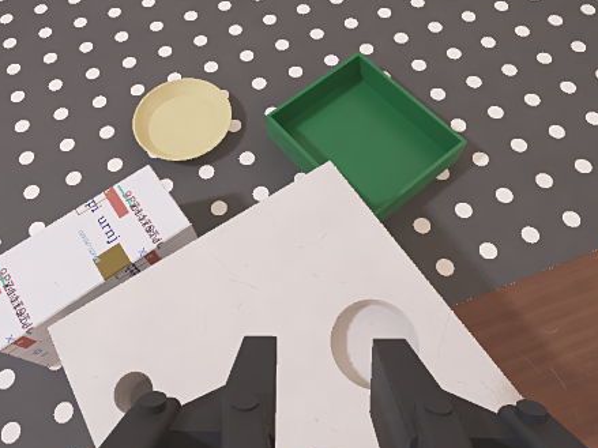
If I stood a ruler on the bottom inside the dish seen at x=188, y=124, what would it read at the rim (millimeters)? 9
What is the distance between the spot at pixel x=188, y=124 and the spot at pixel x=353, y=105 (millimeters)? 122
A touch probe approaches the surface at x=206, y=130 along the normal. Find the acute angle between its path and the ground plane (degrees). 90
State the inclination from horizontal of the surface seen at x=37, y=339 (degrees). 90
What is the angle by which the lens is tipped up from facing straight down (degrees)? 23
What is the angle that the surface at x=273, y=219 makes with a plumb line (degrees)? 90
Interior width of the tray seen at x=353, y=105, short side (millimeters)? 82
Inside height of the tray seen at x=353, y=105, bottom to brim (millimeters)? 22
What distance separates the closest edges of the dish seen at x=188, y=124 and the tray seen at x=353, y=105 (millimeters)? 26
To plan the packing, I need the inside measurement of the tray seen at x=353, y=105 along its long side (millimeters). 97
